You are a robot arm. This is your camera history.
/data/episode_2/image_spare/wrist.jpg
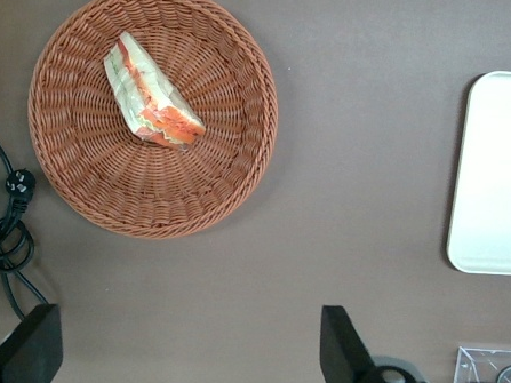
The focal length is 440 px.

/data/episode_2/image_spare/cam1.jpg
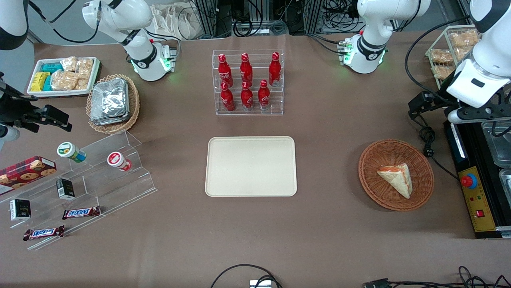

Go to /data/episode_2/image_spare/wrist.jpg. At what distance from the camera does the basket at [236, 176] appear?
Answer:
approximately 21.5 inches
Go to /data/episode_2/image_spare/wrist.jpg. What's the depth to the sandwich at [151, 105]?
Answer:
approximately 16.9 inches
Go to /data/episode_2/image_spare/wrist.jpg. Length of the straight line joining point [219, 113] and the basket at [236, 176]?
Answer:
approximately 3.2 inches
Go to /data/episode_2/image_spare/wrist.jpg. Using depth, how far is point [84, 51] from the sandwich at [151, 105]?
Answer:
approximately 6.2 inches
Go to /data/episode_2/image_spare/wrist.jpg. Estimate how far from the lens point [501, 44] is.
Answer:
approximately 22.2 inches
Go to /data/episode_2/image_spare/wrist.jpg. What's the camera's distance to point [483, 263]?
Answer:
approximately 24.4 inches
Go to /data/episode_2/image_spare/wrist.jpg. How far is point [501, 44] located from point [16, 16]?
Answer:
approximately 23.9 inches
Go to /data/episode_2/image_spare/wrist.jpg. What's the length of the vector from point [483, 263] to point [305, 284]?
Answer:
approximately 9.4 inches
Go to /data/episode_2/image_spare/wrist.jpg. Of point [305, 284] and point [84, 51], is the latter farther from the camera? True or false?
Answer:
false
